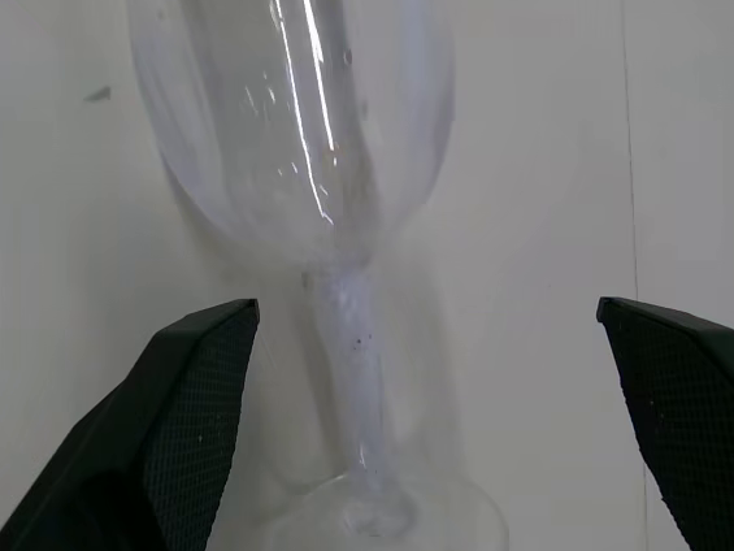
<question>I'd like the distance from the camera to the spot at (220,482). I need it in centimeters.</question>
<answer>7.9 cm</answer>
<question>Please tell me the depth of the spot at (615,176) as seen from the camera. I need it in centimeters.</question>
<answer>24.5 cm</answer>
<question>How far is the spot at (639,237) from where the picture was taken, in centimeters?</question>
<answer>26.0 cm</answer>
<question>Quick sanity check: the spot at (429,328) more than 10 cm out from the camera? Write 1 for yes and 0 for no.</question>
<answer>1</answer>
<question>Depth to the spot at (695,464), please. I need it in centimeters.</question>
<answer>7.2 cm</answer>
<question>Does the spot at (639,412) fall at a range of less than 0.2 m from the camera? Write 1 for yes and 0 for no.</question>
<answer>1</answer>
